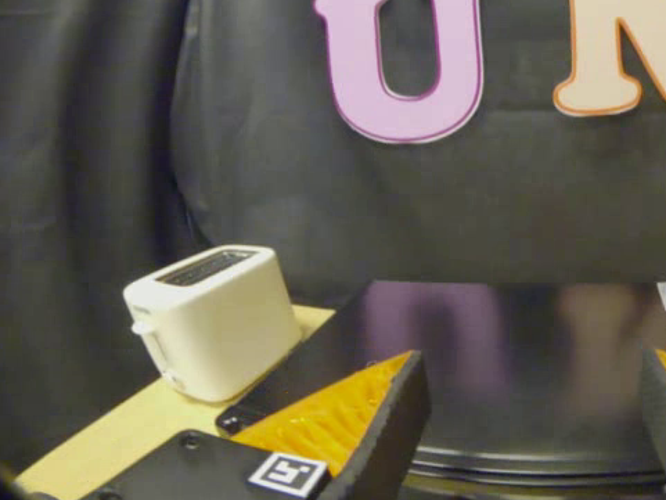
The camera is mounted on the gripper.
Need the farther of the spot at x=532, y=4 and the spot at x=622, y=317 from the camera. It's the spot at x=532, y=4.
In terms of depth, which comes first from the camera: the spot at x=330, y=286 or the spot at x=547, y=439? The spot at x=547, y=439 is closest.
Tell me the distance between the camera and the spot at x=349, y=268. The camera is 77.9 centimeters from the spot at x=349, y=268.
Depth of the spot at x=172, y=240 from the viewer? Roughly 89.5 centimeters.
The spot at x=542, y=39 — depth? Somewhere near 47.9 centimeters.
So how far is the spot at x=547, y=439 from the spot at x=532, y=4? They're about 57.6 centimeters apart.
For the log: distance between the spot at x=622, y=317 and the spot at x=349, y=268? Best guess: 55.9 centimeters.
